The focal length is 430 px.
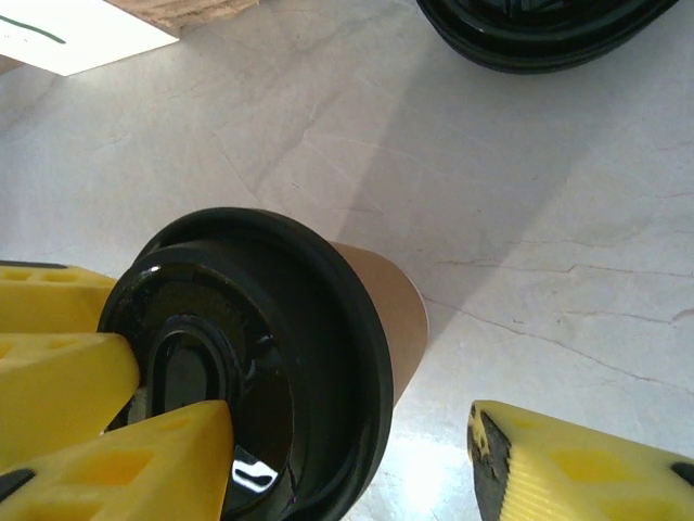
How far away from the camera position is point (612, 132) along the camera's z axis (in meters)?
0.148

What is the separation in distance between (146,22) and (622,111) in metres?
0.221

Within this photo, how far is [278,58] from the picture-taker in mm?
209

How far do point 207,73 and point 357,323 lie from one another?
0.636ft

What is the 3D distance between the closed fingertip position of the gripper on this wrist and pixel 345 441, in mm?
4

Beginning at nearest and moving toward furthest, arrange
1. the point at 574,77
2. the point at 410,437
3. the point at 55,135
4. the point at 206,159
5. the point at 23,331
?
the point at 23,331 → the point at 574,77 → the point at 410,437 → the point at 206,159 → the point at 55,135

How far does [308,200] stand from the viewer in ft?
0.670

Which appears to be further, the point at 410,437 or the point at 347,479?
the point at 410,437

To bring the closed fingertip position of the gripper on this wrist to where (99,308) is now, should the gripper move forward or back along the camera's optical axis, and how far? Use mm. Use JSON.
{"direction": "forward", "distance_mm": 45}

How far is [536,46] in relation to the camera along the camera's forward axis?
0.126m

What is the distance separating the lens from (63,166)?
0.291 meters

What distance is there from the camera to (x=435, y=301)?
178mm

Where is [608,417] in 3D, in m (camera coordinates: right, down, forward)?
(0.096, 0.056, 0.151)

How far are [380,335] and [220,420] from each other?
0.124 ft

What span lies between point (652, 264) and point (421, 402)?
10.1 cm

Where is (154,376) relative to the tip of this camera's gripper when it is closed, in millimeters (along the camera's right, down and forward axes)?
(-49, -6, 15)

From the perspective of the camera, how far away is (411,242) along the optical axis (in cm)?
18.2

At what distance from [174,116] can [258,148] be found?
0.213ft

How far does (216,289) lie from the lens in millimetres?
95

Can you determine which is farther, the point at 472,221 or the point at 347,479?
the point at 472,221

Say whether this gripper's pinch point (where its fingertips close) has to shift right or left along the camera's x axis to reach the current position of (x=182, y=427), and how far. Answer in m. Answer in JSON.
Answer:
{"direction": "left", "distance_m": 0.031}

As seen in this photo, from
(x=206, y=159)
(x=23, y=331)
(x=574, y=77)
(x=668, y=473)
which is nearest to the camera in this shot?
(x=668, y=473)

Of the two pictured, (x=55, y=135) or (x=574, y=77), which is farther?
(x=55, y=135)

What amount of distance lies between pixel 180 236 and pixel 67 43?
19.7 cm

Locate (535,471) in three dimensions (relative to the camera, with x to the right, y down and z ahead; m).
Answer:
(0.029, 0.031, 0.062)

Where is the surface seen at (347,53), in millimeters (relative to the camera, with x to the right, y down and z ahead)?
(2, -94, 192)

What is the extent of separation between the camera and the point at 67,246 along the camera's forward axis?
29.3cm
